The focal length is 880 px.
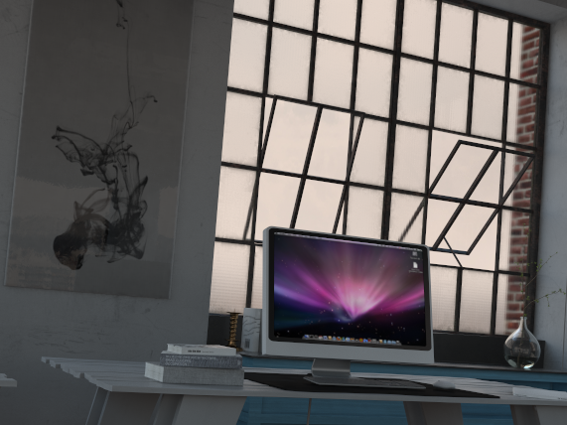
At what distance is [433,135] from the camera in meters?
36.6

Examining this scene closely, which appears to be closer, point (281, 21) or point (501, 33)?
point (281, 21)

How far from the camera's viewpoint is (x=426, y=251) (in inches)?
138

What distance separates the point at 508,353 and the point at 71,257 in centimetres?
279

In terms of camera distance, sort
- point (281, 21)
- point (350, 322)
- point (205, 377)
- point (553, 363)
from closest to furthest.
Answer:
1. point (205, 377)
2. point (350, 322)
3. point (281, 21)
4. point (553, 363)

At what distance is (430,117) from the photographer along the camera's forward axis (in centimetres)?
591

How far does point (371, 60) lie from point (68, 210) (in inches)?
90.6

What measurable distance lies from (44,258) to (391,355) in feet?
6.45

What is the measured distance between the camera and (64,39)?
4.54 meters

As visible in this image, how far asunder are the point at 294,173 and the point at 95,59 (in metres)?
1.43

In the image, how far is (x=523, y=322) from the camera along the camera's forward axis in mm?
5586

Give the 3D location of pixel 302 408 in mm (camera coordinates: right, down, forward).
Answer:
(98, 1017, 4519)

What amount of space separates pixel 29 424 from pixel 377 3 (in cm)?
338

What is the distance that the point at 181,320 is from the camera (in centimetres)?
471

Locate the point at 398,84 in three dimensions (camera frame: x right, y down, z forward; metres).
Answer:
(0.75, -0.83, 5.77)

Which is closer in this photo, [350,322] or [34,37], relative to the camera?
[350,322]

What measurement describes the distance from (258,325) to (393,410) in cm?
87

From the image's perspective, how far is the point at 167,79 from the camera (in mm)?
4763

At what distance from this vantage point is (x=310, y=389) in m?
2.78

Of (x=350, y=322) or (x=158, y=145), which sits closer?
(x=350, y=322)

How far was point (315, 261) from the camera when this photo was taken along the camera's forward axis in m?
3.29

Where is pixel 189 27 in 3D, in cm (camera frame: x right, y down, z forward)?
(-51, -100, 484)

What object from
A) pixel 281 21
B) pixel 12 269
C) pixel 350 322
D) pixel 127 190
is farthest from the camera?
pixel 281 21
